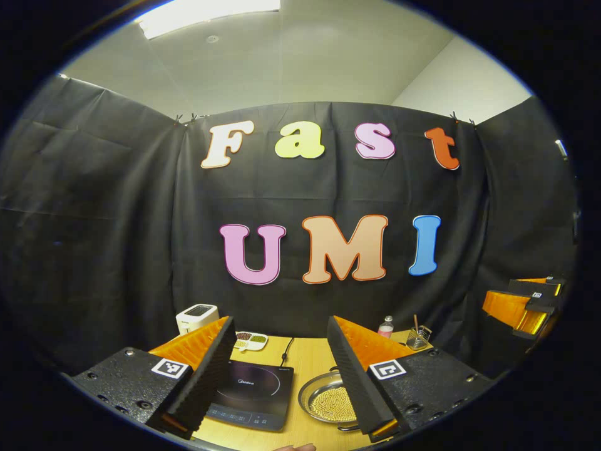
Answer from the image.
Looking through the camera, the surface at (124, 259) is about 0.57 metres away.
The range from the camera to the surface at (304, 297) is 0.76 metres.
Along the optical axis, the surface at (120, 160) is offset behind the surface at (179, 365) by 0.51 metres.
Along the camera's viewing axis, the white toaster seen at (196, 318) is 0.58 metres out.
From where the picture was taken, the surface at (415, 302) is about 0.74 metres away.
